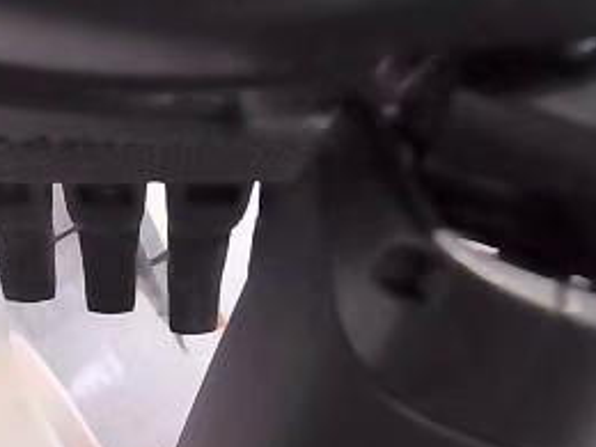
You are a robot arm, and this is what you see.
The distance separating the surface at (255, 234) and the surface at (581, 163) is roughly 1.2 in.
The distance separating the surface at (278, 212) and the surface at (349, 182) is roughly 0.4 in.
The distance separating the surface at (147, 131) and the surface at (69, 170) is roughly 0.6 in.
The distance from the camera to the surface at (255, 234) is 2.9 in.
